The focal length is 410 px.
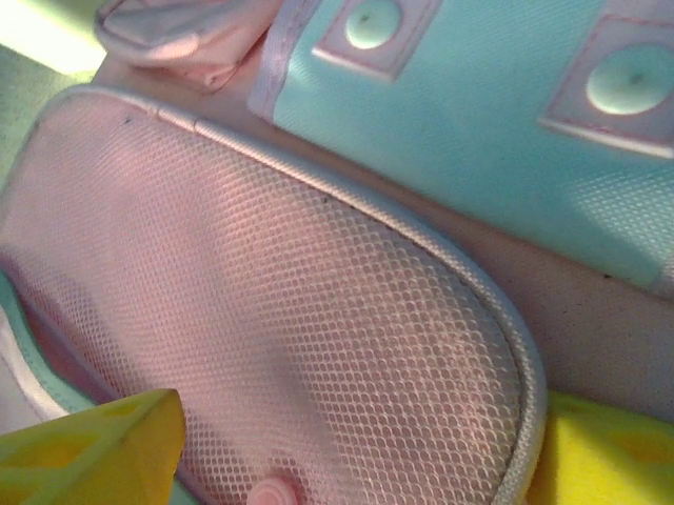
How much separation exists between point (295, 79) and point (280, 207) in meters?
0.038

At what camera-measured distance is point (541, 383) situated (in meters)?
0.077

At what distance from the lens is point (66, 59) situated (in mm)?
364

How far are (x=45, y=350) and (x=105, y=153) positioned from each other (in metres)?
0.073

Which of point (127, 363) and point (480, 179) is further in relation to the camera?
point (127, 363)

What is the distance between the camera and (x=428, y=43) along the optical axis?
0.322ft

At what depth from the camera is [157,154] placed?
135 millimetres

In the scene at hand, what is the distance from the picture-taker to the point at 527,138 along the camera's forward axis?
85mm

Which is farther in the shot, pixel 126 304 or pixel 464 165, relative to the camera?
pixel 126 304

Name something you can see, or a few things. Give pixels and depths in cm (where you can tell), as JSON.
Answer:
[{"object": "turquoise panel", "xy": [474, 116], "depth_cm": 9.1}, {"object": "pink mesh pocket", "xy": [284, 317]}]

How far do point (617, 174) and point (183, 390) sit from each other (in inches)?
4.65

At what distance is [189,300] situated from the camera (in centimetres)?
12.1

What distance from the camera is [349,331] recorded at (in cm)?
9.5

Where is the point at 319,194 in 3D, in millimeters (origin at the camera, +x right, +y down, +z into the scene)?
(-5, -16, 104)

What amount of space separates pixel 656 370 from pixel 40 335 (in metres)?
0.180

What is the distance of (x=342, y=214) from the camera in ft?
0.329

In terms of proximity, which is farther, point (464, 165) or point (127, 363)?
point (127, 363)

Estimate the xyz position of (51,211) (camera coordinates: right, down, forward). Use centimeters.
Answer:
(-11.5, -1.8, 16.4)
